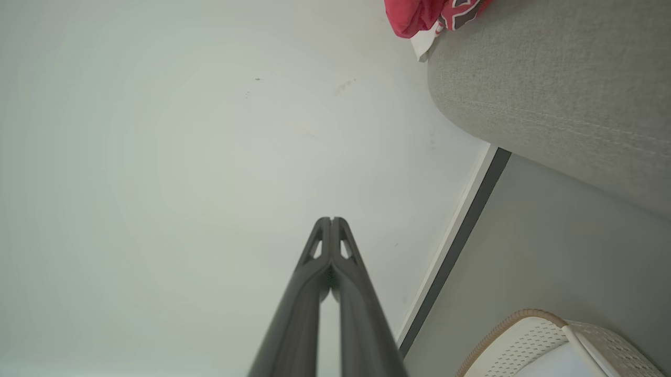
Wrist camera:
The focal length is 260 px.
1. Of the spot at pixel (516,281) and the spot at pixel (149,264), is the latter farther from the camera?
A. No
B. Yes
B.
2. Find the distance between the spot at pixel (407,258) and the camera.
A. 36.4 cm
B. 51.3 cm
C. 101.7 cm
D. 72.2 cm
D.
3. Which is closer to the camera if you compare the spot at pixel (491,352) and the spot at pixel (154,214)?
A. the spot at pixel (154,214)
B. the spot at pixel (491,352)
B.
